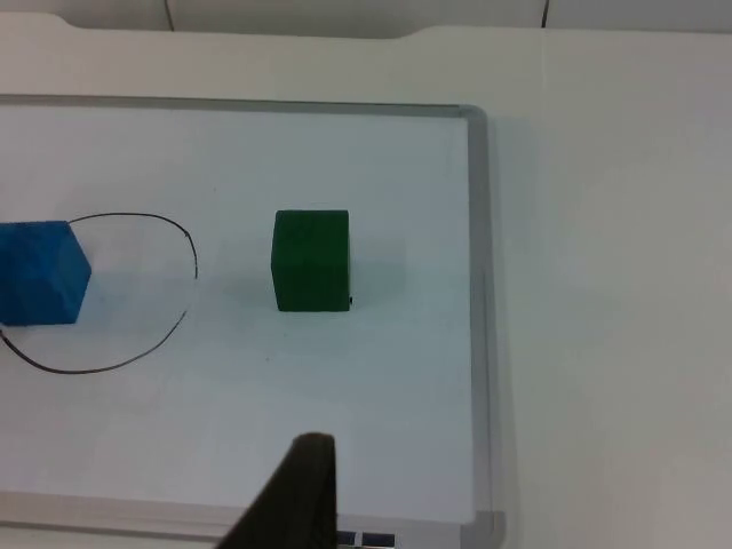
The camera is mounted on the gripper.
Is the green cube near <312, 259>'s center x pixel coordinate greater than the blue cube near <42, 272>'s?
Answer: Yes
With x set to the blue cube near <42, 272>'s center column, would img[:, x:] contain the green cube near <312, 259>'s center?
Answer: Yes
